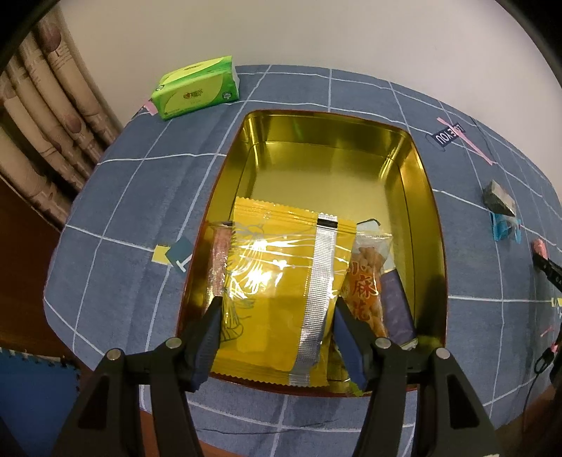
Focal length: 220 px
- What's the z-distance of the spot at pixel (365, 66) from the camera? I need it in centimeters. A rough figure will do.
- Roughly 30 cm
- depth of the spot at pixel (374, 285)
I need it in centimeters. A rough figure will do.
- Roughly 13 cm
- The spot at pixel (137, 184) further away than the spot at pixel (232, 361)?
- Yes
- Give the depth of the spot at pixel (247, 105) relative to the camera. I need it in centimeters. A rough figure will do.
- Roughly 27 cm
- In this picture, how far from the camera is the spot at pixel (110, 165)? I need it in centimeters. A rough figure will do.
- Roughly 26 cm
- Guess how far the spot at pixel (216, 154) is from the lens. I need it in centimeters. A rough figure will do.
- Roughly 23 cm
